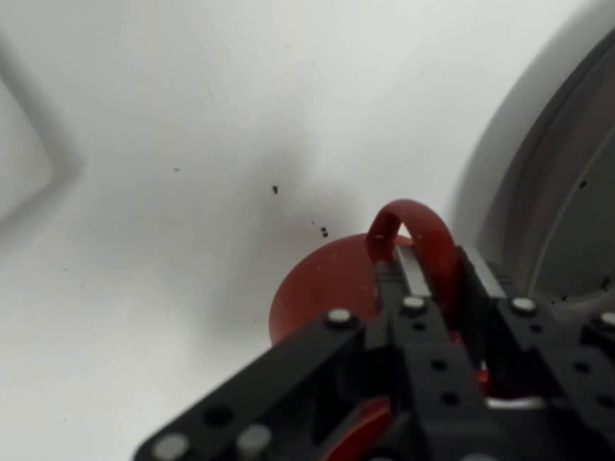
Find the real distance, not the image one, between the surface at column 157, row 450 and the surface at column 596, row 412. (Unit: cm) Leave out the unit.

7.2

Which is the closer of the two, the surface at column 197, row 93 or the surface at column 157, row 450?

surface at column 157, row 450

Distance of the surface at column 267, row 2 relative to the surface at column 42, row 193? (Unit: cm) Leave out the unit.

11.3

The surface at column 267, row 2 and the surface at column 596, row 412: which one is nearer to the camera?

surface at column 596, row 412

